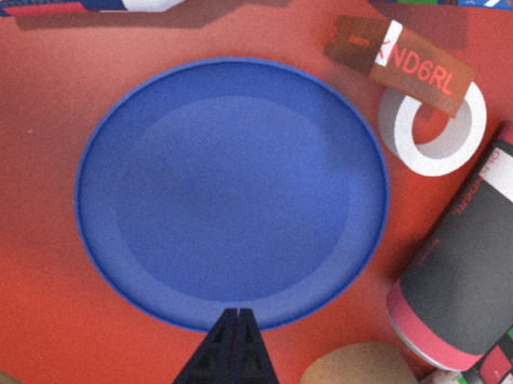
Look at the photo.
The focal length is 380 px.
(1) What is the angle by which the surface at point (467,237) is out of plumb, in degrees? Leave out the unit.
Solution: 10
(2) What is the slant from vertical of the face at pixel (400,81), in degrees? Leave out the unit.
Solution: 90
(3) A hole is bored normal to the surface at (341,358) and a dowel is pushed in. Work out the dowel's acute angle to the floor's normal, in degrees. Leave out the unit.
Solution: 84
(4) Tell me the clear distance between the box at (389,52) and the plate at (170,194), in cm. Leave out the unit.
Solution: 0.9
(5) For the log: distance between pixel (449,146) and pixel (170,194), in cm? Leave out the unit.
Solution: 13.2
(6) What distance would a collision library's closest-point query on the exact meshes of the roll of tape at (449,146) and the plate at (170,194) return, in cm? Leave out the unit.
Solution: 0.5
